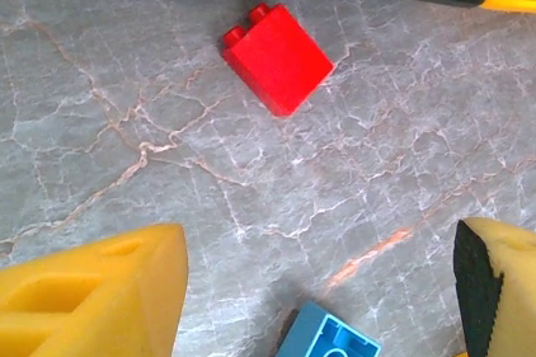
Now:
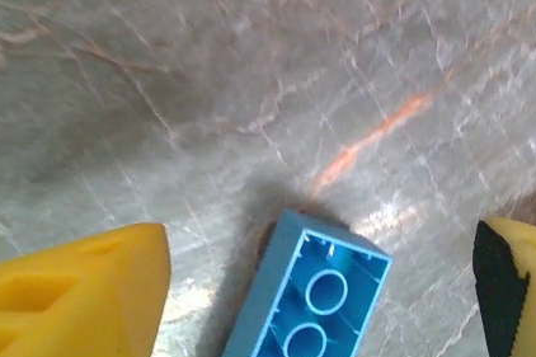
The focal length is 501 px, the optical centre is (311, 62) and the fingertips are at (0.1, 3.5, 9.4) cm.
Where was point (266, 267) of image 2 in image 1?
[287, 344]
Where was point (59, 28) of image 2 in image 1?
[184, 146]
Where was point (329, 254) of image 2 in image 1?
[336, 338]
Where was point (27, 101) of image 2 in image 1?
[153, 193]
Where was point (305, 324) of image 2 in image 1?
out of view
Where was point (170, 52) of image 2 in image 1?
[249, 173]
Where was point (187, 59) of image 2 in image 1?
[259, 179]
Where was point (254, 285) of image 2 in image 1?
out of view
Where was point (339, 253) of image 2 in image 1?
[344, 337]
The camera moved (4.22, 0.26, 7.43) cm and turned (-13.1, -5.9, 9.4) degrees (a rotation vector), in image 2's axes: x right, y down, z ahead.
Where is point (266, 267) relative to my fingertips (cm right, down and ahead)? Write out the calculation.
In image 1: (287, 344)
Lens distortion: small
Corrected for the turn = (287, 344) rotated by (13.1, 5.9, -9.4) degrees = (372, 206)
Disparity in x = 372 - 266 = 106 px
Pixels from centre = 372 - 311 = 61 px
Depth = (focal length × move right - pixels from centre × move ahead) / disparity = (501 × 4.22 - 61 × 7.43) / 106 = (2114.22 - 453.23) / 106 = 1660.99 / 106 = 15.7 cm
Right of the camera = (x - centre x) × depth / focal length = (266 - 311) × 15.7 / 501 = -1.4 cm
Down from the camera = (y - centre y) × depth / focal length = (267 - 62) × 15.7 / 501 = 6.4 cm
From the fingertips = (right, down, depth) - fingertips = (-1.4, 6.4, 15.7) - (0.1, 3.5, 9.4) = (-1.5, 2.9, 6.3) cm
If I closed now, would that point be between the fingertips? no
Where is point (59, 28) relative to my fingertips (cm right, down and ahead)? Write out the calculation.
In image 1: (184, 146)
Lens distortion: small
Corrected for the turn = (184, 146) rotated by (13.1, 5.9, -9.4) degrees = (245, 45)
Disparity in x = 245 - 59 = 186 px
Pixels from centre = 245 - 311 = -66 px
Depth = (focal length × move right - pixels from centre × move ahead) / disparity = (501 × 4.22 - (-66) × 7.43) / 186 = (2114.22 - (-490.38)) / 186 = 2604.6 / 186 = 14.0 cm
Right of the camera = (x - centre x) × depth / focal length = (59 - 311) × 14.0 / 501 = -7.0 cm
Down from the camera = (y - centre y) × depth / focal length = (28 - 62) × 14.0 / 501 = -1.0 cm
From the fingertips = (right, down, depth) - fingertips = (-7.0, -1.0, 14.0) - (0.1, 3.5, 9.4) = (-7.1, -4.5, 4.6) cm
If I closed now, would that point be between the fingertips? no
